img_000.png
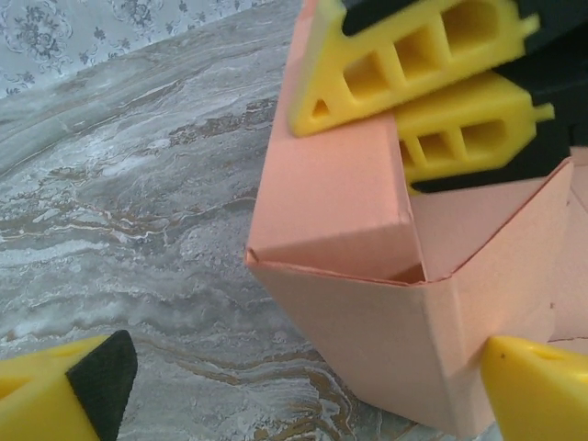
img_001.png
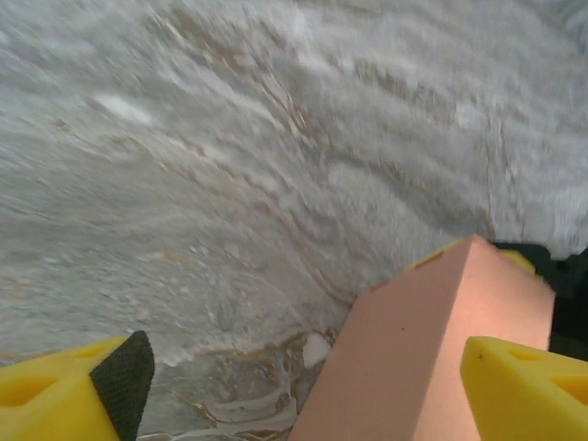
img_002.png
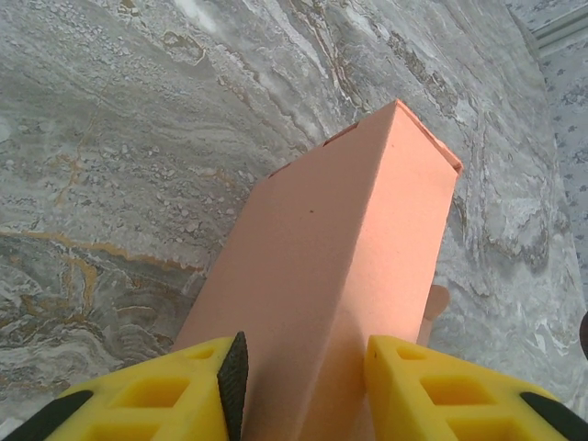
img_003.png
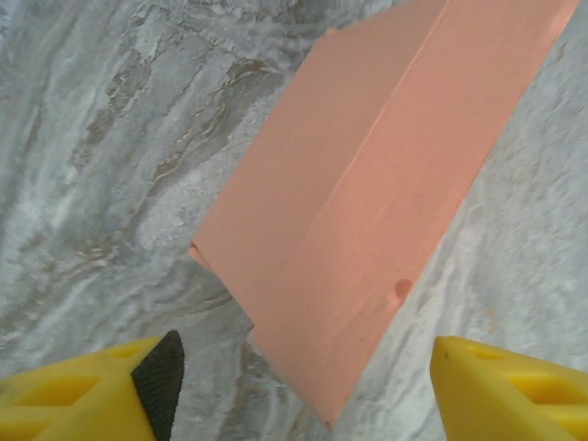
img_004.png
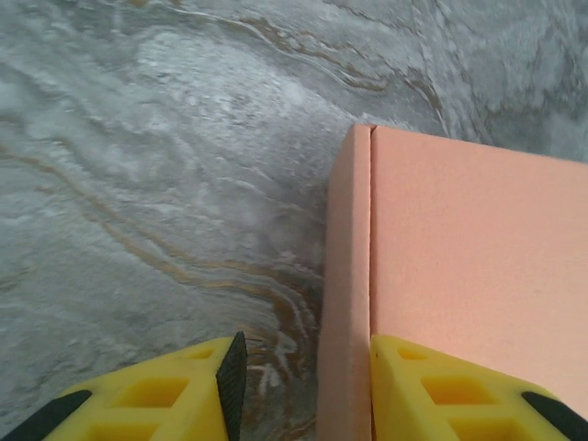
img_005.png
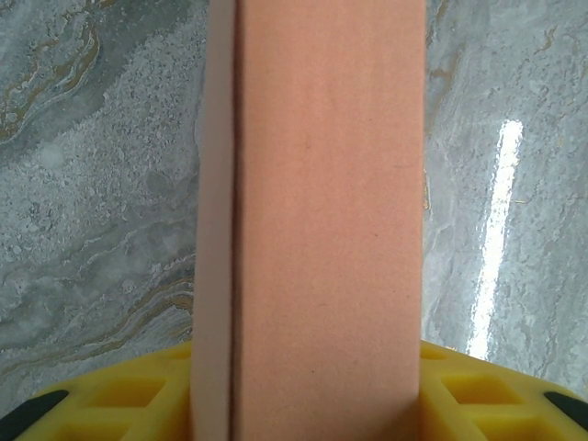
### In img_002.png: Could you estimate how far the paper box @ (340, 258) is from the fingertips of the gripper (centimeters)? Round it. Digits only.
3

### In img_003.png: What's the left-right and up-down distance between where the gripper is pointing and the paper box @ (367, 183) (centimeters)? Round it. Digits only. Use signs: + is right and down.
+2, -3

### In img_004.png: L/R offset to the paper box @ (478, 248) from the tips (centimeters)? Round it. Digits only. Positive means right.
+6

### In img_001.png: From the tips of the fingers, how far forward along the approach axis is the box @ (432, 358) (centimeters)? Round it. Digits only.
2

